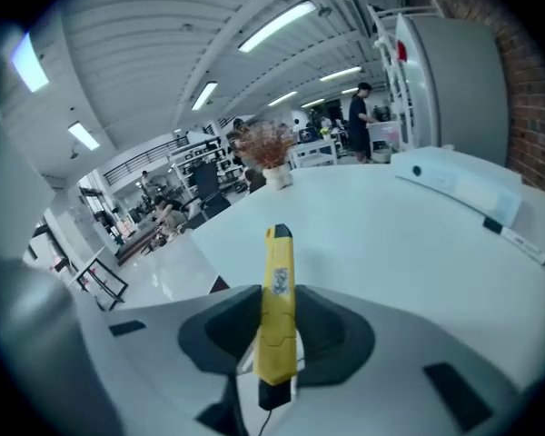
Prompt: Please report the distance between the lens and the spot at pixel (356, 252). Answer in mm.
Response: 175 mm

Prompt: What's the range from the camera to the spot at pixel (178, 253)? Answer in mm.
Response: 1985 mm

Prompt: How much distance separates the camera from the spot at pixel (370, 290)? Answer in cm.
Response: 12 cm

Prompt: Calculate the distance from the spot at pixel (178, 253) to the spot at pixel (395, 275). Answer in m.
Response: 2.56 m

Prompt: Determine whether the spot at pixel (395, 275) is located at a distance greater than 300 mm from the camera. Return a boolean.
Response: False

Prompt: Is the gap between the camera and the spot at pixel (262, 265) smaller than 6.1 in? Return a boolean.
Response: False

